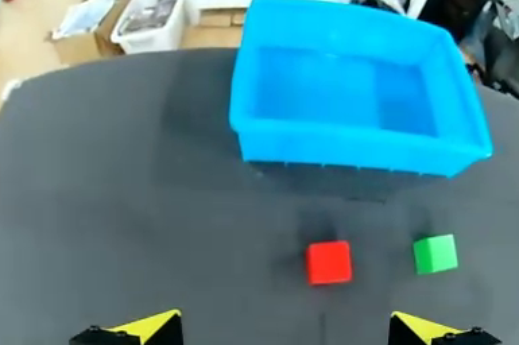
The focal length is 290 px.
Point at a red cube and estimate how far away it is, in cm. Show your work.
Location: (329, 259)
Edge pixels: (308, 264), (350, 261)
Size in the image = sqrt((350 - 308)^2 + (264 - 261)^2) = 42 px
Physical size: about 3.2 cm
Distance from the camera = focal length * physical size / size in the image = 290 * 3.2 / 42 = 22.1 cm
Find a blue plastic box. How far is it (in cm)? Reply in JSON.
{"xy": [341, 84], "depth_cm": 28.8}
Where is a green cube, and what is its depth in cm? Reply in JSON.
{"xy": [437, 251], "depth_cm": 22.1}
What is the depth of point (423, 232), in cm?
25.4
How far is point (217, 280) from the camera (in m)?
0.230
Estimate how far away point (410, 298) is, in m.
0.237
